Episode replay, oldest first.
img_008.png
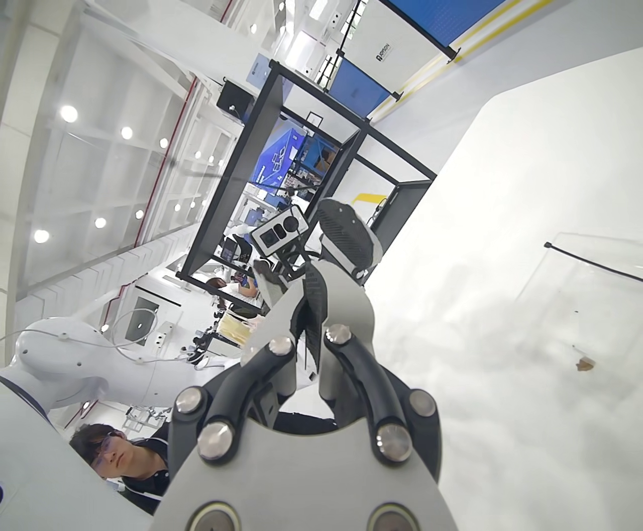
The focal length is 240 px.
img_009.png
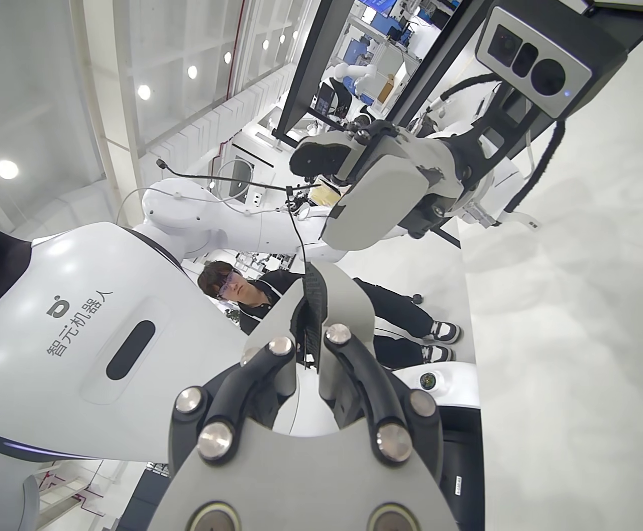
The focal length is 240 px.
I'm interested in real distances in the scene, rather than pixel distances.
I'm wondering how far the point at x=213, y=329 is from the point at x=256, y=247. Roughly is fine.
0.2m

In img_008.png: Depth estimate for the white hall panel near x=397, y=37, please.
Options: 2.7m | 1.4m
2.7m

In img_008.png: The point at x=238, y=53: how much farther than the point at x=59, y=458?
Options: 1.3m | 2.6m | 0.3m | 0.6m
2.6m

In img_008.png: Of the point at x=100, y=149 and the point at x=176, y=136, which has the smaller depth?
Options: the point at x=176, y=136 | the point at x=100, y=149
the point at x=100, y=149

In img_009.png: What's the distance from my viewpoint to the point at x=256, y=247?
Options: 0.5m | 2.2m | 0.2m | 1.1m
0.5m

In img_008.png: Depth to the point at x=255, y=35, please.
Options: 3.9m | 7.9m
3.9m

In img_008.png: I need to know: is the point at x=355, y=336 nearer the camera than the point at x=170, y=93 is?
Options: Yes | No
Yes

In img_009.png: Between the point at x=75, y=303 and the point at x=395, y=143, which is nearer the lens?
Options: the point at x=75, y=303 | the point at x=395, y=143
the point at x=395, y=143

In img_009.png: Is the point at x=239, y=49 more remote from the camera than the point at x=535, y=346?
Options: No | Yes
Yes

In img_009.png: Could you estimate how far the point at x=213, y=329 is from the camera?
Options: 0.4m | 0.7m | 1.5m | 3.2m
0.4m

